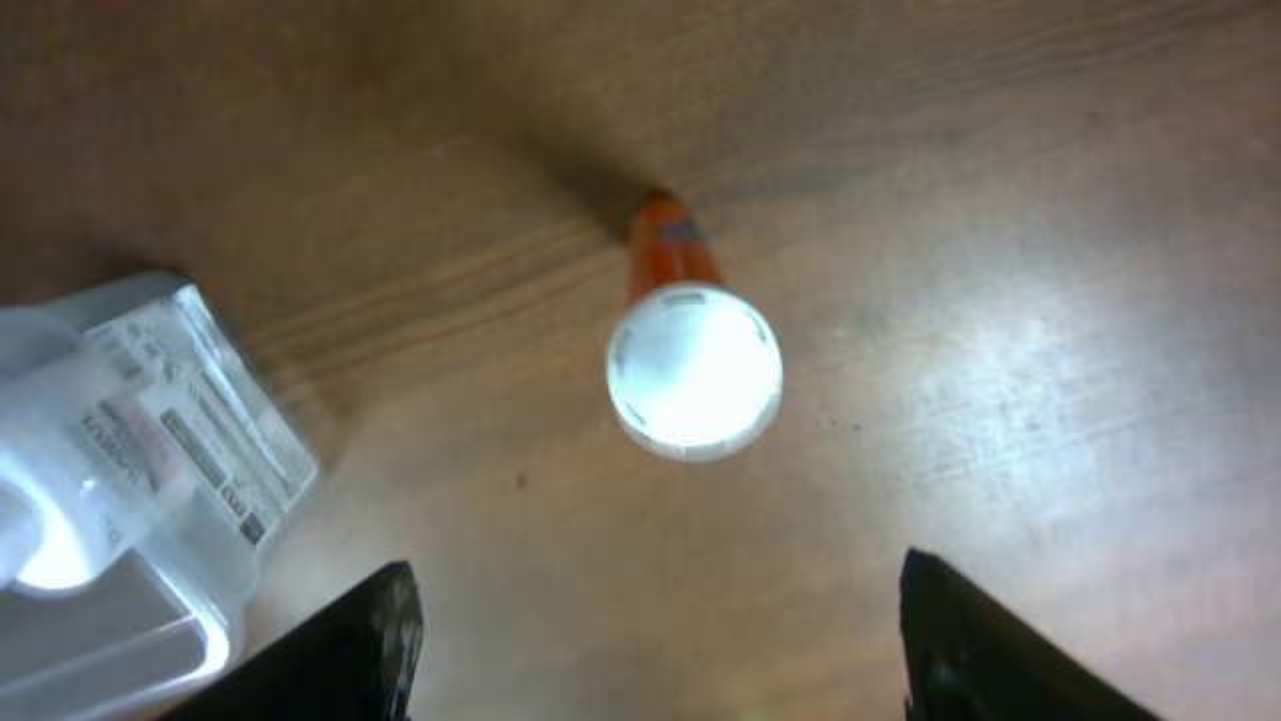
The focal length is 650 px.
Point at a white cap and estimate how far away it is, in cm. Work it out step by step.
Pixel: (695, 361)
Edges: (607, 371), (781, 371)
Size in the image = 781 - 607 = 174 px
Actual size ≈ 3.5 cm
Depth = focal length * actual size / size in the image = 650 * 3.5 / 174 = 13.1 cm
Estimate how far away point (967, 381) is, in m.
0.276
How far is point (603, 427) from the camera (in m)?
0.285
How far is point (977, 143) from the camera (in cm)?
23.9
